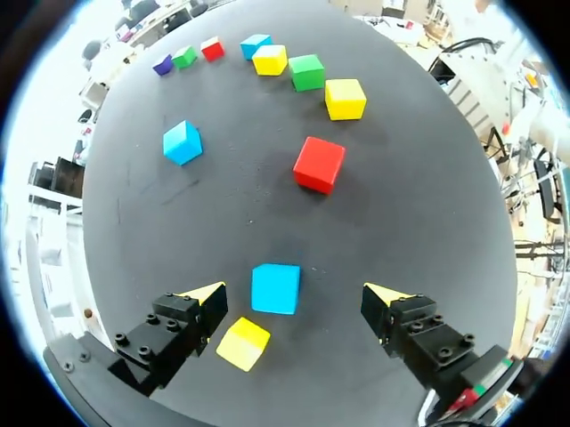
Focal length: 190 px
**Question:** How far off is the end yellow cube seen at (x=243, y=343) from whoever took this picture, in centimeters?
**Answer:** 11.3

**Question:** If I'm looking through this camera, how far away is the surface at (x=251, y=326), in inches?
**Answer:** 5.4

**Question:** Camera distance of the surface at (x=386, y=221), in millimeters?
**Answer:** 144

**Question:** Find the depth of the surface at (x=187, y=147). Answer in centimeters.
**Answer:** 15.1

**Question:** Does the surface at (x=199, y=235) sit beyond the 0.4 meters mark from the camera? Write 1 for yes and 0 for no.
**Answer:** 0

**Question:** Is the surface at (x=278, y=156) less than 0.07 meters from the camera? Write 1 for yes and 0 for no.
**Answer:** 0

